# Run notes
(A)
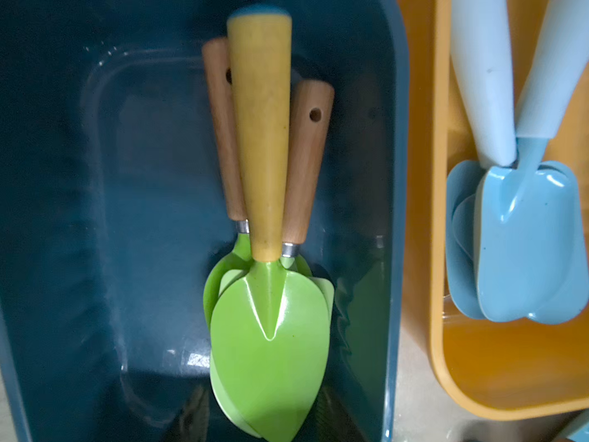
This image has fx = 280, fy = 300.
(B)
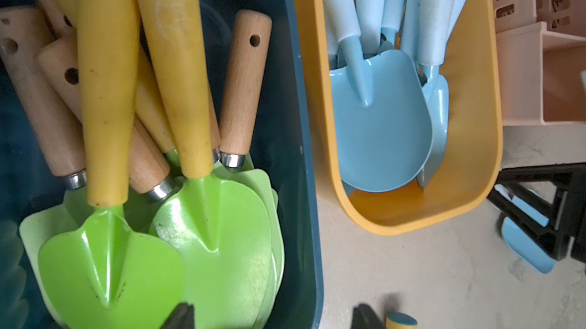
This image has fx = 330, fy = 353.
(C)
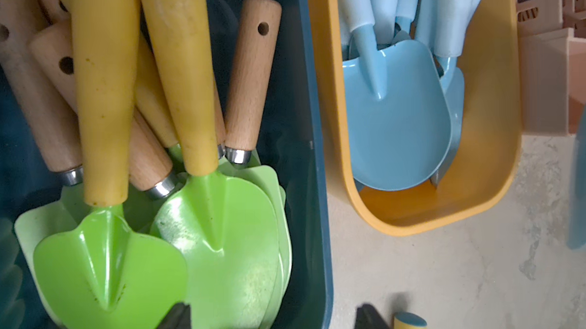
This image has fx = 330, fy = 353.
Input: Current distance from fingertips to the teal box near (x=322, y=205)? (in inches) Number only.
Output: 3.3
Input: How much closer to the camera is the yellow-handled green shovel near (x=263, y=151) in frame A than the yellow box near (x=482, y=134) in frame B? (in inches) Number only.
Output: 5.6
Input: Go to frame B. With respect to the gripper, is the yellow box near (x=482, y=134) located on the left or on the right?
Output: right
